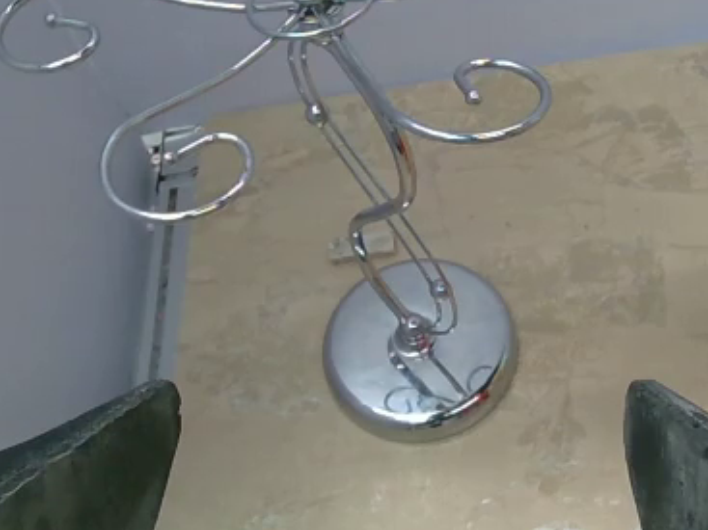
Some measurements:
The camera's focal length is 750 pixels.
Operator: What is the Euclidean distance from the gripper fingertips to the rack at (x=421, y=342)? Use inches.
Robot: 16
